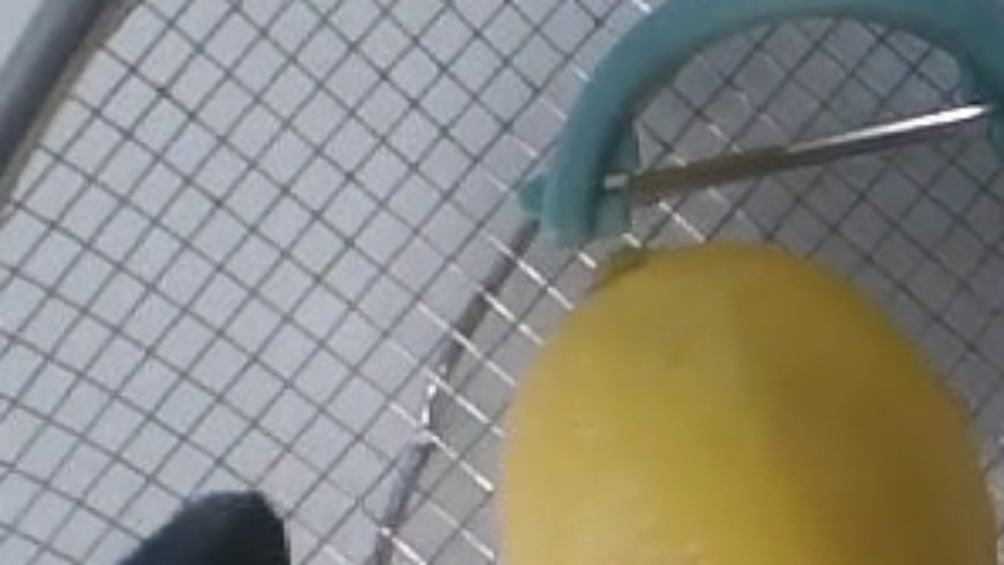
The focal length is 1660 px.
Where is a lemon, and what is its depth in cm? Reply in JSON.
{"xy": [742, 485], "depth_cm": 17.4}
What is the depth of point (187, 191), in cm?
22.4
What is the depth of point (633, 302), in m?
0.192
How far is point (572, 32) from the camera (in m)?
0.232
